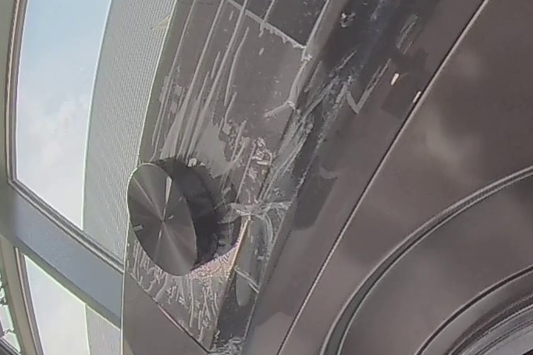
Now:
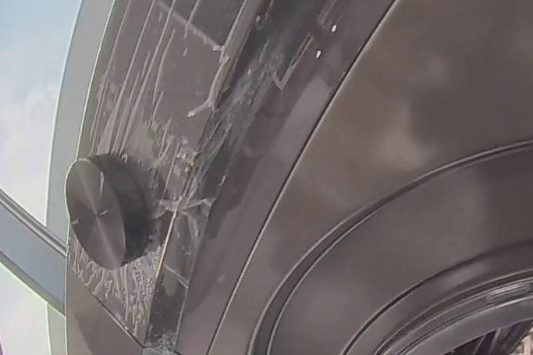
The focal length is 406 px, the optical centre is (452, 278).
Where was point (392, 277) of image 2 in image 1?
[472, 278]
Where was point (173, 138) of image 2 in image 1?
[248, 140]
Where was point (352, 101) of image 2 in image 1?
[440, 101]
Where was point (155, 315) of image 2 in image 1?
[223, 320]
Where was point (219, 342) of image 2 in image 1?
[289, 347]
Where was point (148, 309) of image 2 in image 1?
[216, 314]
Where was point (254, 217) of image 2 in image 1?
[333, 220]
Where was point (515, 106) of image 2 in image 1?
out of view
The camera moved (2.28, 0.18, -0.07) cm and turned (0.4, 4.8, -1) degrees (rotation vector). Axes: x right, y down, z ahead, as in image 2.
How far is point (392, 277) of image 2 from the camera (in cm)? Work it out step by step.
Match in image 1: (472, 278)
Lens distortion: small
Without the rotation = (472, 278) rotated by (-0.4, -4.8, 1) degrees = (438, 281)
Shift in x = 438 - 392 = 46 px
Pixels from centre = 438 - 452 = -14 px
Depth = (focal length * move right - pixels from centre * move ahead) / shift = (406 * 2.28 - (-14) * (-0.07)) / 46 = (925.68 - 0.98) / 46 = 924.7 / 46 = 20.1 cm
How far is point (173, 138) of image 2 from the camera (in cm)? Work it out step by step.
Match in image 1: (248, 140)
Lens distortion: too large to triangulate
Depth ~ 15.0 cm
